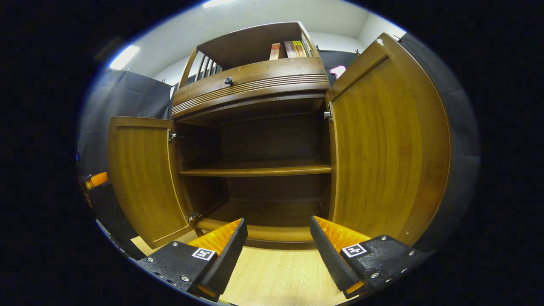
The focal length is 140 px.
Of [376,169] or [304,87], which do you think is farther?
[304,87]

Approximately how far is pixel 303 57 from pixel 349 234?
19.72 inches

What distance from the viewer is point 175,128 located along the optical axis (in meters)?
0.444

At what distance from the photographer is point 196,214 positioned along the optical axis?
50.5 centimetres

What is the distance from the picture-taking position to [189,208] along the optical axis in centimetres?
48.2

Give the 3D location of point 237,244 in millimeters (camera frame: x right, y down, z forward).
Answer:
(-35, 101, 106)

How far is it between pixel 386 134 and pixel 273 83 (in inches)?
13.21

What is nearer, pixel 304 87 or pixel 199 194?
pixel 304 87

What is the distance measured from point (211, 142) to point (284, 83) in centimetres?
54.5

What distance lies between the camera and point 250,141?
2.465ft

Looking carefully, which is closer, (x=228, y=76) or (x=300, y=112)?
(x=228, y=76)

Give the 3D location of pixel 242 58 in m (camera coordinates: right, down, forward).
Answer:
(-0.202, -0.744, 0.673)

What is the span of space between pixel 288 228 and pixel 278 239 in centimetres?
8.4

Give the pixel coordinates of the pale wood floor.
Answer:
(280, 276)

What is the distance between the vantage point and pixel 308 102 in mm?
398

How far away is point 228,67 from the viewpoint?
758mm

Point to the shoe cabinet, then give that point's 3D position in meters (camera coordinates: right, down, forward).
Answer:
(255, 140), at (-0.098, -0.100, 0.745)

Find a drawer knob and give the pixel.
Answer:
(229,80)

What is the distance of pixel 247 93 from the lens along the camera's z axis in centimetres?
35.9

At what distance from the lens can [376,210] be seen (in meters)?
0.138
